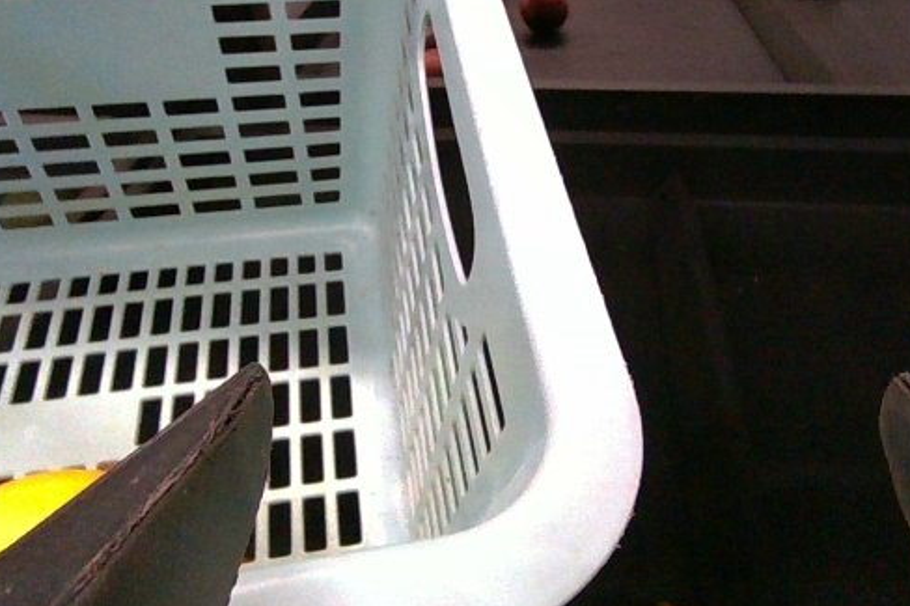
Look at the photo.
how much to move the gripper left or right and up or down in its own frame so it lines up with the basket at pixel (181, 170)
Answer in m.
Go 0.166 metres to the left and 0.080 metres down.
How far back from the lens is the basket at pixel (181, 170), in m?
It's about 0.349 metres away.
